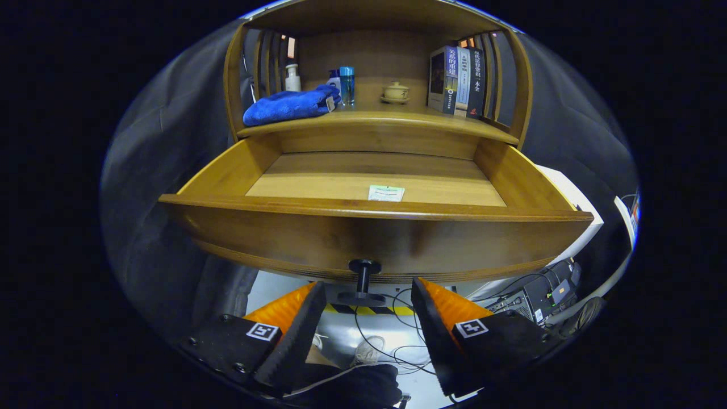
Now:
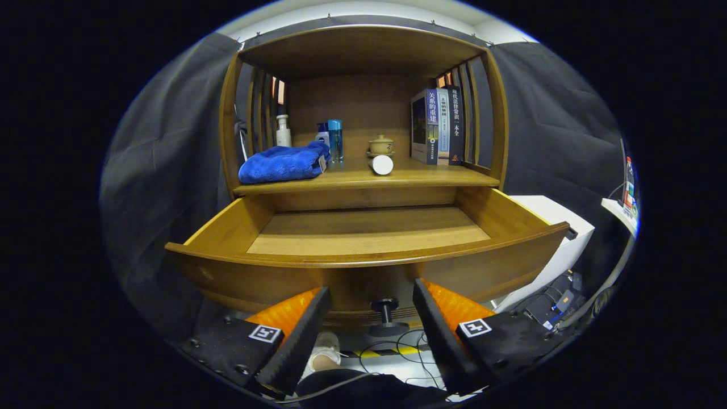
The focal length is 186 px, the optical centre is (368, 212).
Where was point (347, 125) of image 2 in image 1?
[360, 72]
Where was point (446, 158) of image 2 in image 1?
[464, 110]
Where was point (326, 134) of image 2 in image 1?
[337, 79]
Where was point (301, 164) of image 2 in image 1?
[307, 103]
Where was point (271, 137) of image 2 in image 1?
[279, 85]
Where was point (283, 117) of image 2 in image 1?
[292, 66]
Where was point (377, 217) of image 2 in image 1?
[386, 161]
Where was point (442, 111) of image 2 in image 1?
[463, 66]
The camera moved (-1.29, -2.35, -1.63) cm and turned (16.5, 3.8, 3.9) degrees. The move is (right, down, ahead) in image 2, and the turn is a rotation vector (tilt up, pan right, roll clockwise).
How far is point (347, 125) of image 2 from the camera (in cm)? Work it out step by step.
Same point in image 1: (360, 72)
Lens distortion: too large to triangulate
Estimated depth ~ 56.4 cm
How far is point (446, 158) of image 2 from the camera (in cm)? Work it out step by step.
Same point in image 1: (464, 110)
Lens distortion: too large to triangulate
Estimated depth ~ 44.7 cm
